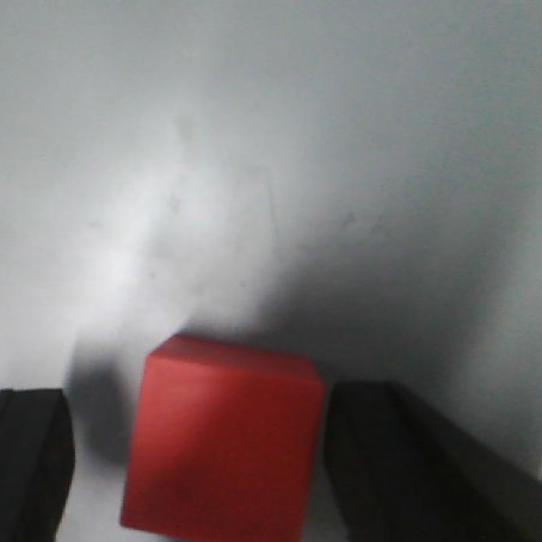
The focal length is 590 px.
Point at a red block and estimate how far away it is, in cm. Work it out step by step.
Location: (228, 426)
Endpoints: (135, 429), (312, 461)
Apparent size = sqrt((312 - 135)**2 + (461 - 429)**2) = 180 px
Physical size ~ 3.2 cm
Distance from the camera = focal length * physical size / apparent size = 590 * 3.2 / 180 = 10.5 cm
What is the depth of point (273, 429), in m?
0.106
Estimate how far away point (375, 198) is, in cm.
14.3
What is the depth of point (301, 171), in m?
0.145
